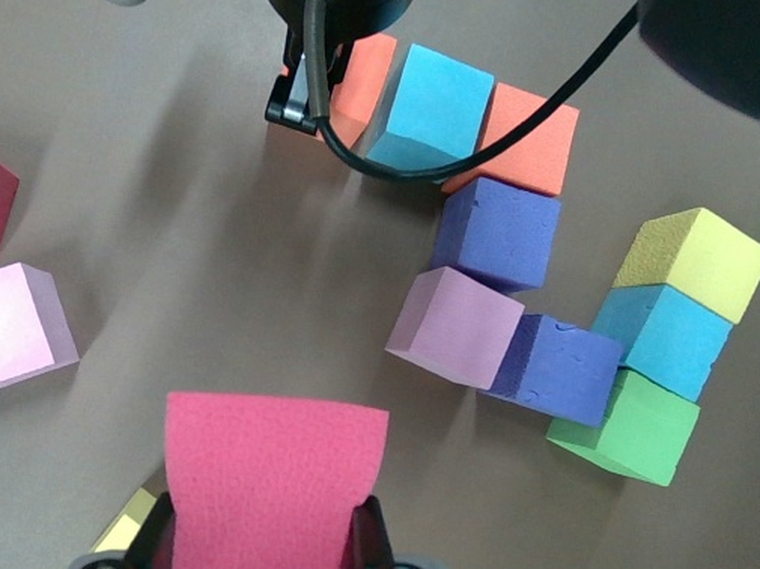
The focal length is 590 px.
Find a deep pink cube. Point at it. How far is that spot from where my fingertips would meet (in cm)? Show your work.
Where the fingertips would meet: pixel (267, 545), depth ≈ 16.4 cm
Deep pink cube: pixel (270, 521), depth ≈ 14.2 cm
Ahead = object depth − fingertip depth = 14.2 − 16.4 = -2.2 cm
Right of the fingertips ≈ 0.2 cm
Down from the fingertips ≈ -1.4 cm
Distance = √(ahead² + right² + down²) = √((-2.2)² + 0.2² + (-1.4)²) = 2.6 cm
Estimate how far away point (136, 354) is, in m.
0.406
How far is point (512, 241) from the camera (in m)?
0.377
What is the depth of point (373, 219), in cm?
42.7
